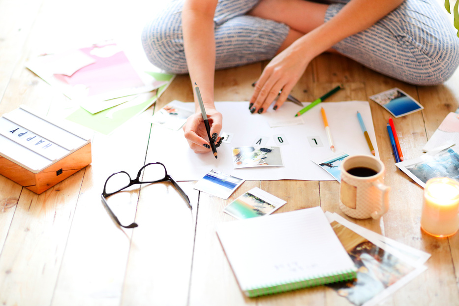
the green paper located at (114, 117) camera distance (meters): 1.40
object length the large white paper located at (261, 126) (meters): 0.46
measured distance the pencil located at (205, 120) to the eyeglasses located at (141, 178) (meters): 0.17
width of the eyeglasses located at (141, 178) in scene (meters): 0.14
the green paper located at (114, 117) ↔ the spiral notebook located at (284, 252) distance (meters): 0.55
